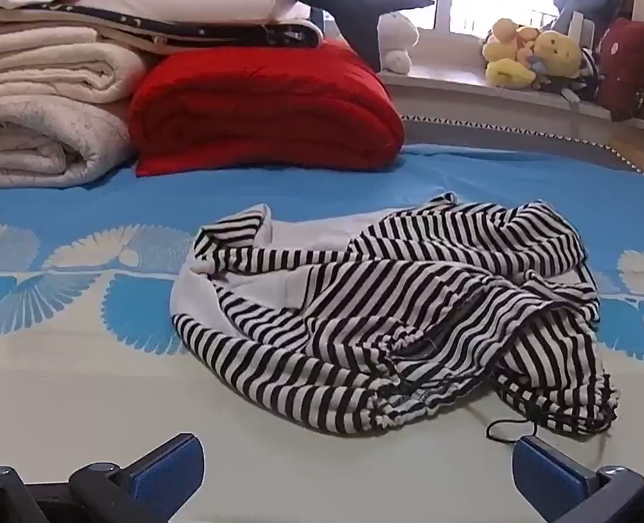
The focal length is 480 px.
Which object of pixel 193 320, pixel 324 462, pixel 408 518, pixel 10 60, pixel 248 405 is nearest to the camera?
pixel 408 518

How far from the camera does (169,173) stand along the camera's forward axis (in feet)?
3.270

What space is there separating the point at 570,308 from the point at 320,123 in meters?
0.664

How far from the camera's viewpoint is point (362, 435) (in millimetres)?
401

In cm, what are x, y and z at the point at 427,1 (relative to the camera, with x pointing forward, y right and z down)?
(96.2, 22.2, -60.2)

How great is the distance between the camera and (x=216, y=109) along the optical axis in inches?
36.47

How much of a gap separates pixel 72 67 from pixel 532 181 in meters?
1.086

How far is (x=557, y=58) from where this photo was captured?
1386mm

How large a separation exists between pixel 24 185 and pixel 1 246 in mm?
308

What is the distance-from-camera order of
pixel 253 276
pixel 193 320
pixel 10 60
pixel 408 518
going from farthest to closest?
1. pixel 10 60
2. pixel 253 276
3. pixel 193 320
4. pixel 408 518

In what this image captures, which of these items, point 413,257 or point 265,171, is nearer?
point 413,257

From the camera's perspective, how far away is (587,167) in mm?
1166

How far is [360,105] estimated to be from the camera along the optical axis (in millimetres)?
948

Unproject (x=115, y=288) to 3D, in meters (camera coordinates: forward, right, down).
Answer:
(0.607, -0.280, 0.029)

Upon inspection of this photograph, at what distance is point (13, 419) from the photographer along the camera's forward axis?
1.312 feet

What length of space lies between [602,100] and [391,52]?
0.758 m

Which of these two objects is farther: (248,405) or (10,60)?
(10,60)

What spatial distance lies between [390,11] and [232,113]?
0.451 m

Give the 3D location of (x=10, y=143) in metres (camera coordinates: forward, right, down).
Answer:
(0.948, -0.746, -0.305)

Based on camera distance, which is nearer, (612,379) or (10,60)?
(612,379)

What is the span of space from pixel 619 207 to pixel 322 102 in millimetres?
689

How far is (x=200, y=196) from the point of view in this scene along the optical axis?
886 mm

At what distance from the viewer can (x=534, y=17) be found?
1.993m
